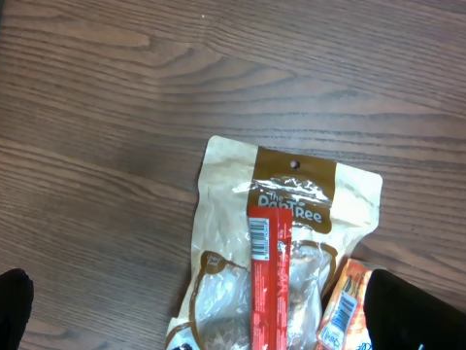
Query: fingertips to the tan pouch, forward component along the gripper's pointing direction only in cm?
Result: 16.7 cm.
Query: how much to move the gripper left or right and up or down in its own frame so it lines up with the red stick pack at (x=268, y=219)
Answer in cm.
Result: 5.9 cm to the right; 6.7 cm down.
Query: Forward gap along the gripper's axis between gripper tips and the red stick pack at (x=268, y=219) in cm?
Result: 13.6 cm.
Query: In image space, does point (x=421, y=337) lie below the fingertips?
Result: Yes.
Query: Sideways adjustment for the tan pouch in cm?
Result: 4.9 cm to the right.
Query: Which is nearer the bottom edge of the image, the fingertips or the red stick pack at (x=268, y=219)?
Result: The fingertips.
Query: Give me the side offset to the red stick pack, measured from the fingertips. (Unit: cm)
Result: 5.9 cm to the right.
